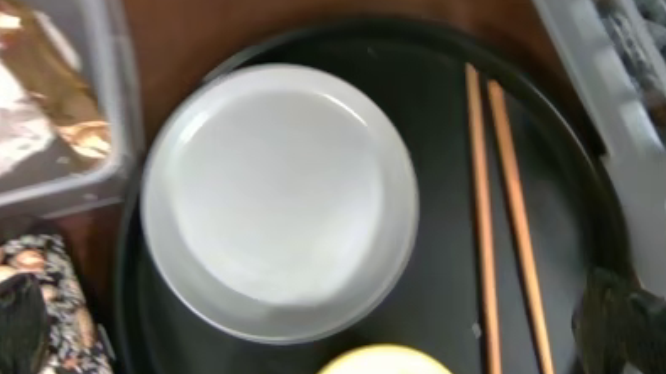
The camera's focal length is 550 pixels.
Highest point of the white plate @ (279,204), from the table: 1.9 cm.
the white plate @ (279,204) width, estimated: 18.8 cm.
